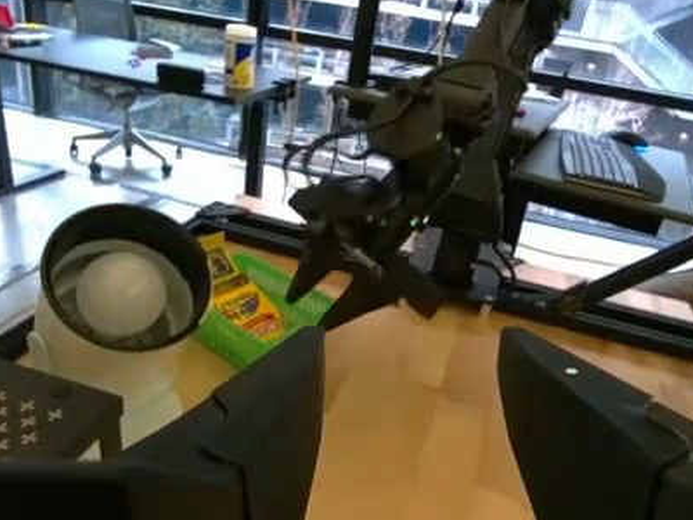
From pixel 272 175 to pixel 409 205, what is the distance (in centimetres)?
239.8

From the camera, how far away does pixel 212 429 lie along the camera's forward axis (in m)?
0.065

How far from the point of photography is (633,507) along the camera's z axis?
6.3 cm

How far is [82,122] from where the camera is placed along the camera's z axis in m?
3.742

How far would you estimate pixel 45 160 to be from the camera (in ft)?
10.666

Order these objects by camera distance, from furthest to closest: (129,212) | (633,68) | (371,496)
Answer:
(633,68) > (371,496) > (129,212)

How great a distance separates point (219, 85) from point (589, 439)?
7.077 ft

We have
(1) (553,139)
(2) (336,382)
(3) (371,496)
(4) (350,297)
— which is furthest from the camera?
(1) (553,139)

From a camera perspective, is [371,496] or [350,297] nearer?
[371,496]

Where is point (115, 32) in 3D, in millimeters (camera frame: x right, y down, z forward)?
(-1375, -1359, 3341)

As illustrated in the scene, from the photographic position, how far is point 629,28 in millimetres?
2911

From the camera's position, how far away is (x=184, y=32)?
137.87 inches

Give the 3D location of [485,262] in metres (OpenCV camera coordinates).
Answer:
(0.191, 0.003, 0.763)

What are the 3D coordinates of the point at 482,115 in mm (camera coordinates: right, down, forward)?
(128, -135, 521)

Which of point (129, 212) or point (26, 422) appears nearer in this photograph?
point (26, 422)

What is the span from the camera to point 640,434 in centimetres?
6.5

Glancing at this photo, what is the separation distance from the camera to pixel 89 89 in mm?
3539

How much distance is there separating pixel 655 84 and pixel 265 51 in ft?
7.361

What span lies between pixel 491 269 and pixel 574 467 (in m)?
0.713

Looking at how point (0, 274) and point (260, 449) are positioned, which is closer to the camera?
point (260, 449)

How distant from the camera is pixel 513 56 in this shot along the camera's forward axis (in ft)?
1.952

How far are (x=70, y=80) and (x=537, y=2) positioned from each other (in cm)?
371.0

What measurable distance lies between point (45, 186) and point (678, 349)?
122.52 inches
